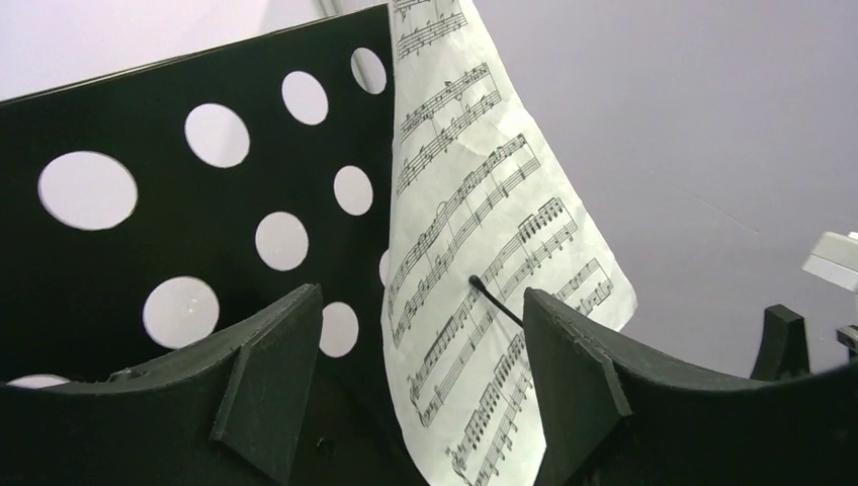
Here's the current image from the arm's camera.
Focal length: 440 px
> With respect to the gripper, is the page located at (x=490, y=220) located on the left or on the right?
Right
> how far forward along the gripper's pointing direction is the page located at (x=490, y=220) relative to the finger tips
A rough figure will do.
10 cm
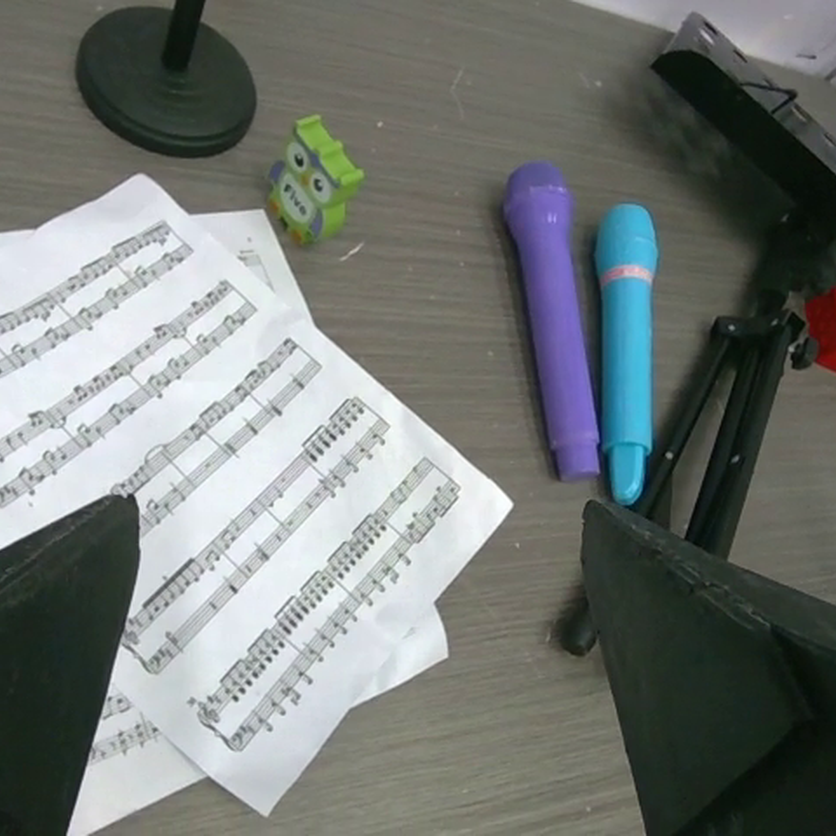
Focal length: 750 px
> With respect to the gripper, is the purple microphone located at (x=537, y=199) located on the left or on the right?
Right
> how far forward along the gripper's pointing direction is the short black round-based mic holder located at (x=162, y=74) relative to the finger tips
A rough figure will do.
38 cm
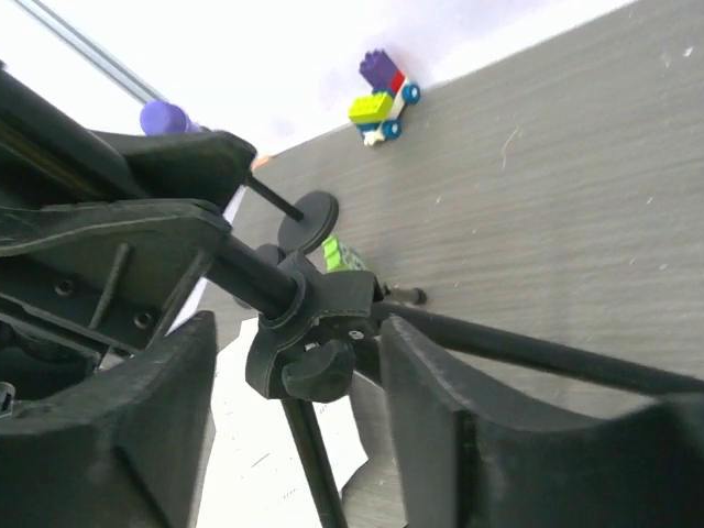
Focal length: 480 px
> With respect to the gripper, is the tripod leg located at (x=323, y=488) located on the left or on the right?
Right
